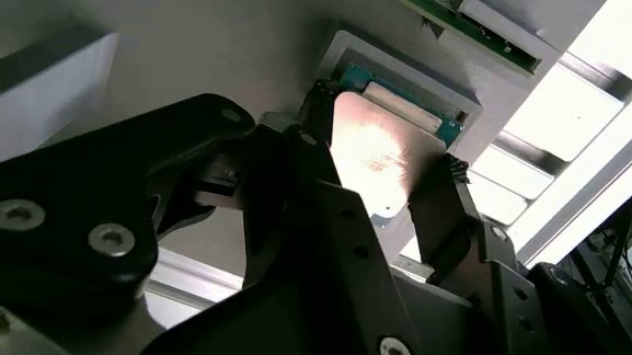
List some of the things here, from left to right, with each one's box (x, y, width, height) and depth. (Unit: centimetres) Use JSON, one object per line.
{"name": "gray rectangular block", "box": [0, 26, 117, 135], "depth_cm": 12.6}
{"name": "gray plastic slot holder", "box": [318, 27, 164, 118], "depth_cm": 14.5}

